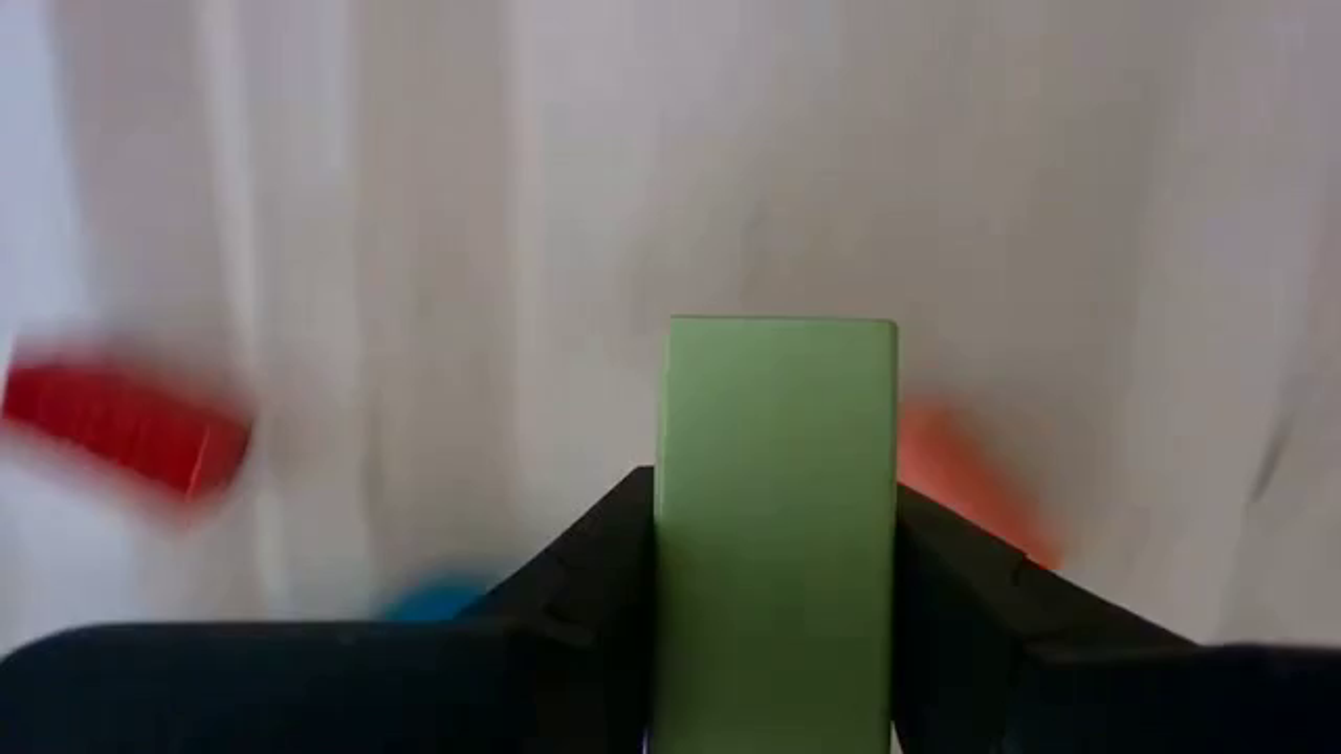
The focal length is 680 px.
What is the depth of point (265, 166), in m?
0.21
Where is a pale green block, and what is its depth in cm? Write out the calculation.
Position in the image: (776, 468)
Edges: (659, 535), (892, 538)
Size in pixels = sqrt((892 - 659)**2 + (538 - 535)**2) = 233 px
Physical size ~ 2.8 cm
Depth = focal length * physical size / size in pixels = 680 * 2.8 / 233 = 8.2 cm
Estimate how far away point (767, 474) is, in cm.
8.0
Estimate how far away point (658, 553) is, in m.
0.08
